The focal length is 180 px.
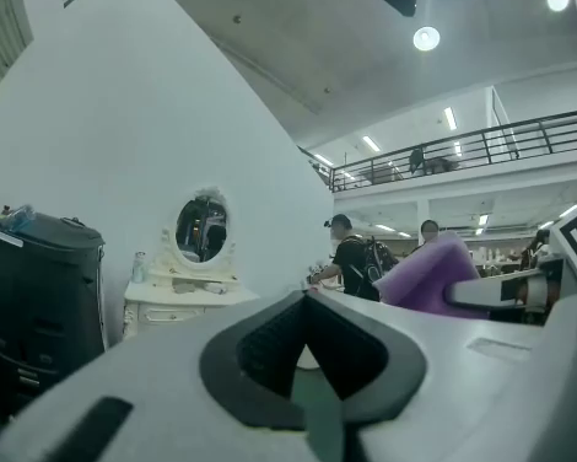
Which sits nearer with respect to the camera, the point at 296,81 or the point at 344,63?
the point at 344,63

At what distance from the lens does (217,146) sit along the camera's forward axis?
1.550 metres

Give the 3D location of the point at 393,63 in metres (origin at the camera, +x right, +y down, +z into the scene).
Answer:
(2.402, -3.769, 2.819)

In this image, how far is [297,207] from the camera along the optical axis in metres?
2.202

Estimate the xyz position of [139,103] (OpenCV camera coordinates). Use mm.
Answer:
(-1248, -984, 1072)

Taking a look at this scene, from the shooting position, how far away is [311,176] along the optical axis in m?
2.367

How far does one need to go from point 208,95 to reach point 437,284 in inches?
82.09

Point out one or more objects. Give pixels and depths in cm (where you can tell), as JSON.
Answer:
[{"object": "cloth", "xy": [430, 273], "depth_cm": 16.9}, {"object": "mirror", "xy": [200, 229]}]

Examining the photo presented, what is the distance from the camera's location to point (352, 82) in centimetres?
366.4

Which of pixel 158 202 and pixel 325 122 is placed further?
pixel 325 122

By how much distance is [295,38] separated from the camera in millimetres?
2807

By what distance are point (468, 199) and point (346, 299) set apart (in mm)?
4258

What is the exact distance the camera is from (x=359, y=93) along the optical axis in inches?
153.06

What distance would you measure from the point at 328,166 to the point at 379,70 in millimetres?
2895

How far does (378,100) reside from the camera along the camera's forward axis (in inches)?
149.42

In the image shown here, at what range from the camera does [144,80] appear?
1047mm

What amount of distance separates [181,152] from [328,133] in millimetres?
4960

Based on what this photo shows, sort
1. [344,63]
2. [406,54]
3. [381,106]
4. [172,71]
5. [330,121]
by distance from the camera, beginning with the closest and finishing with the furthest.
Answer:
1. [172,71]
2. [406,54]
3. [344,63]
4. [381,106]
5. [330,121]
